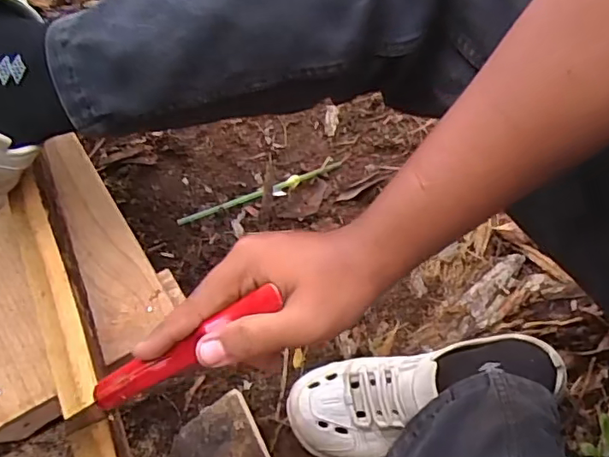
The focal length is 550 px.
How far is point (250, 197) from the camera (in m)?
0.71
